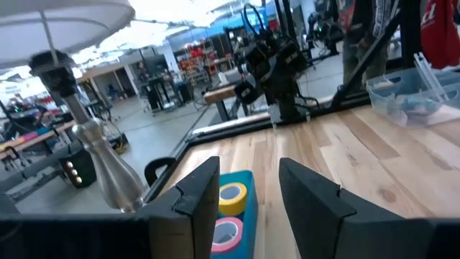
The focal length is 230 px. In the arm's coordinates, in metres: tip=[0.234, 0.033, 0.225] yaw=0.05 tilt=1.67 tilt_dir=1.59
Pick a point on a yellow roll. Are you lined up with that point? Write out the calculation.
Yellow roll: pixel (231, 199)
Spot straight below the gripper: below the picture
Error right in the picture ≈ -0.059 m
Error up in the picture ≈ 0.252 m
Picture right, in the arm's axes = (cos(yaw), sin(yaw)) = (cos(0.05), sin(0.05)) = (0.999, 0.050)
Picture up, in the arm's axes = (-sin(yaw), cos(yaw)) = (-0.050, 0.999)
Move = error right × picture right + error up × picture up = -0.059 × (0.999, 0.050) + 0.252 × (-0.050, 0.999) = (-0.072, 0.249) m
Goal = tip + move = (0.234, 0.033) + (-0.072, 0.249) = (0.162, 0.282) m
Length of the move = √((-0.072)² + 0.249²) = 0.259 m
Lined up (within 0.02 m)? 0.259 ≥ 0.02, so no
